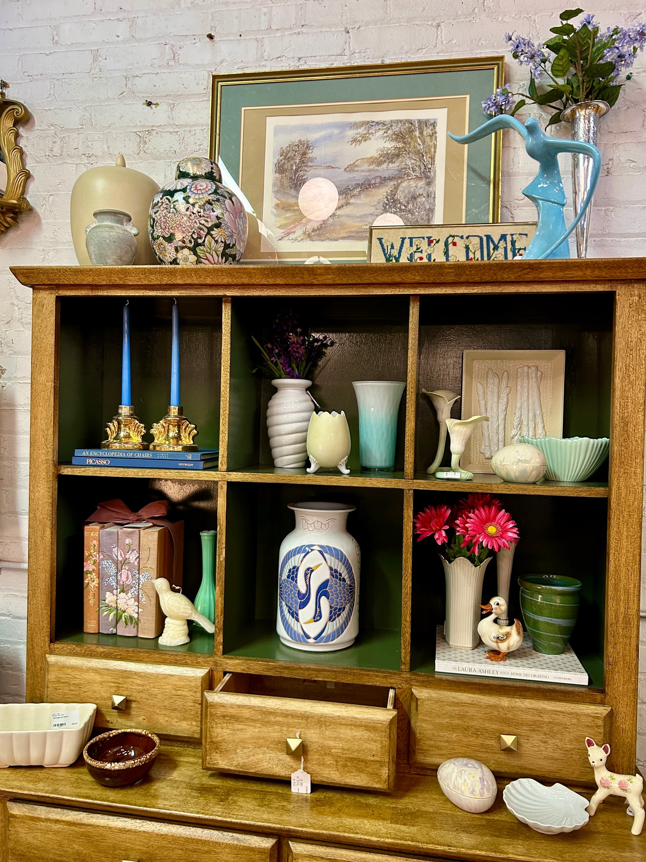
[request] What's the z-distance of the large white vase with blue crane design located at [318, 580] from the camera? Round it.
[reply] 6 feet.
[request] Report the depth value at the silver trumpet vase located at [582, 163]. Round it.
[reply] 6 feet.
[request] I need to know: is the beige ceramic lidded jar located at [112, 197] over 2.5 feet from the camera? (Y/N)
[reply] Y.
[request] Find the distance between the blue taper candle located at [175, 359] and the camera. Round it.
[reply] 6 feet.
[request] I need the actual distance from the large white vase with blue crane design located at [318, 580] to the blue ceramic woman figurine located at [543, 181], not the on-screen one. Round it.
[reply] 3 feet.
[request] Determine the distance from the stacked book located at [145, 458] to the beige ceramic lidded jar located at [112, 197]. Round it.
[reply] 2 feet.
